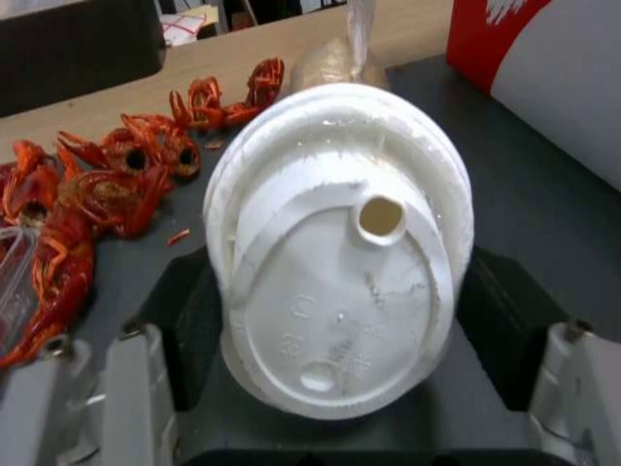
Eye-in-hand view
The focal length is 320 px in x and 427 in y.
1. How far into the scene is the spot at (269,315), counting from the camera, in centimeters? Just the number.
10.1
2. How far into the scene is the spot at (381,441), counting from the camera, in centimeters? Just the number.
11.9
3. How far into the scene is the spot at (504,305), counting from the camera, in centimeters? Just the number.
9.4
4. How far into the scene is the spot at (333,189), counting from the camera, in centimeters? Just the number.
8.7
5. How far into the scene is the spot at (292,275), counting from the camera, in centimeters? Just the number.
9.6
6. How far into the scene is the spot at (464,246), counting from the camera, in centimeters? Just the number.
10.4
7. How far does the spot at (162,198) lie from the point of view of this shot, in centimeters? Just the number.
24.0
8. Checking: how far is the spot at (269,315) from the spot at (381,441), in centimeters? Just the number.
5.9
